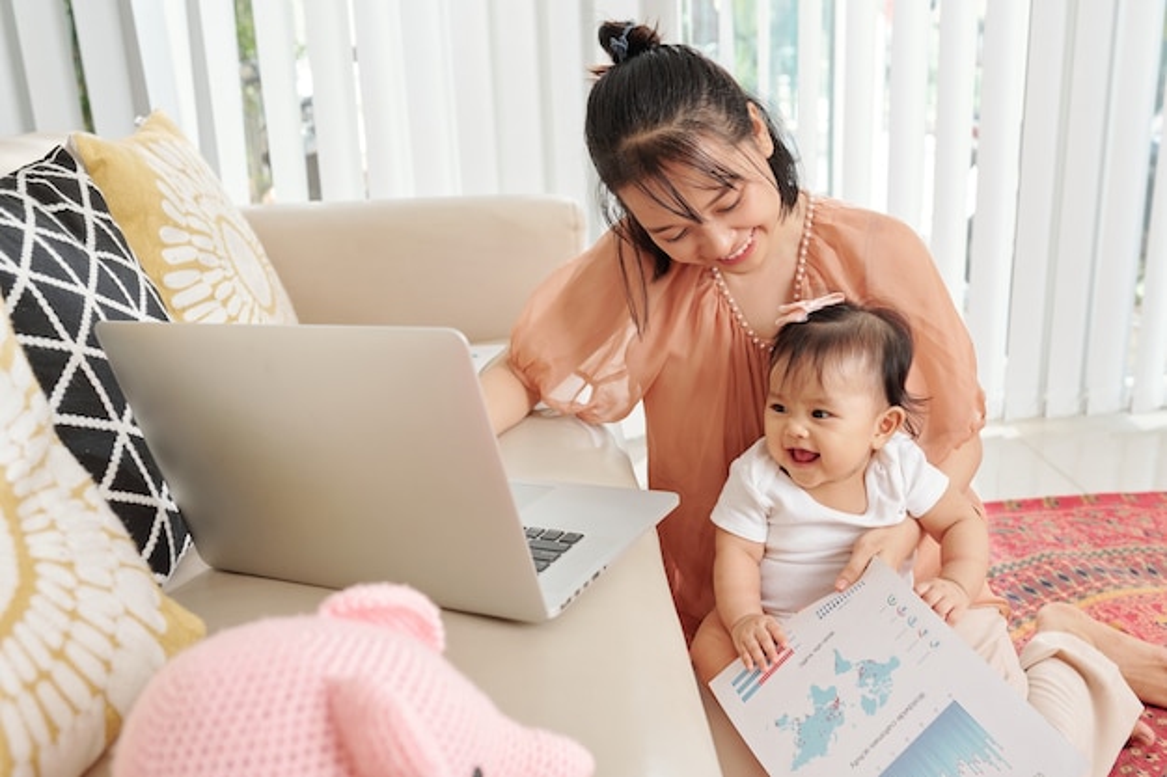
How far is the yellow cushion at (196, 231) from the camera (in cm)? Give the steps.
Endpoints: (151, 114), (277, 324)
Actual size ≈ 26.6 cm
Size in the image = √((277 − 151)² + (324 − 114)²) = 245 px
Focal length ≈ 1080 px
Depth = focal length × actual size ÷ size in the image = 1080 × 26.6 ÷ 245 = 117.3 cm
